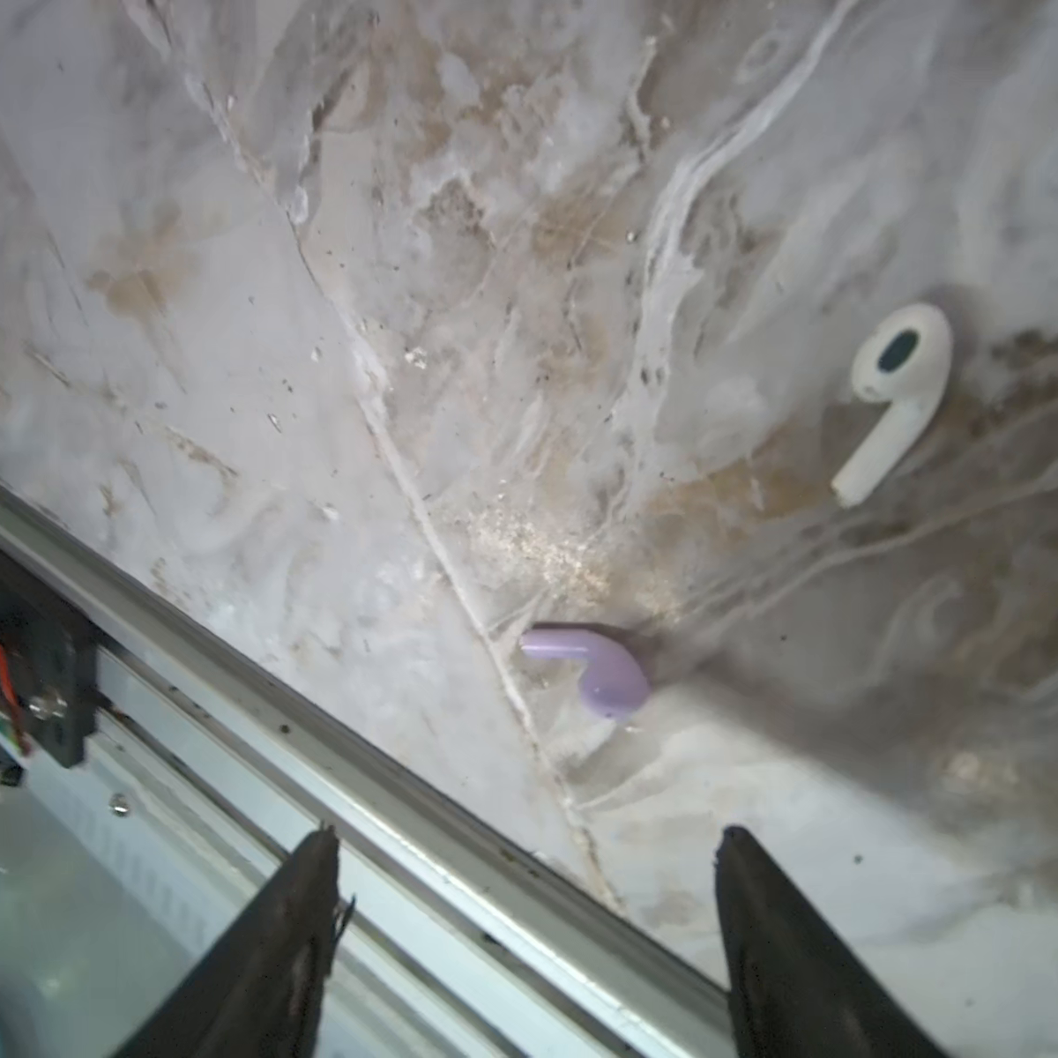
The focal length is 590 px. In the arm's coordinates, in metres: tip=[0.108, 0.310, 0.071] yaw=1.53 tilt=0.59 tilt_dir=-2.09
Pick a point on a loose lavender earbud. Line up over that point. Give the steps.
Loose lavender earbud: pixel (596, 673)
Where the gripper would land: (633, 715)
Offset right in the picture ≈ -0.008 m
Offset up in the picture ≈ 0.009 m
Picture right, in the arm's axes = (cos(yaw), sin(yaw)) = (cos(1.53), sin(1.53)) = (0.041, 0.999)
Picture up, in the arm's axes = (-sin(yaw), cos(yaw)) = (-0.999, 0.041)
Move = offset right × picture right + offset up × picture up = -0.008 × (0.041, 0.999) + 0.009 × (-0.999, 0.041) = (-0.009, -0.008) m
Target = tip + move = (0.108, 0.310) + (-0.009, -0.008) = (0.099, 0.302) m
Distance to move = √((-0.009)² + (-0.008)²) = 0.012 m
Already lined up (within 0.02 m)? 0.012 < 0.02, so yes
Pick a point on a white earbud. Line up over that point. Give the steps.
White earbud: pixel (890, 393)
Where the gripper would land: (633, 715)
Offset right in the picture ≈ 0.043 m
Offset up in the picture ≈ 0.068 m
Picture right, in the arm's axes = (cos(yaw), sin(yaw)) = (cos(1.53), sin(1.53)) = (0.041, 0.999)
Picture up, in the arm's axes = (-sin(yaw), cos(yaw)) = (-0.999, 0.041)
Move = offset right × picture right + offset up × picture up = 0.043 × (0.041, 0.999) + 0.068 × (-0.999, 0.041) = (-0.066, 0.046) m
Target = tip + move = (0.108, 0.310) + (-0.066, 0.046) = (0.042, 0.356) m
Distance to move = √((-0.066)² + 0.046²) = 0.080 m
Already lined up (within 0.02 m)? 0.080 ≥ 0.02, so no
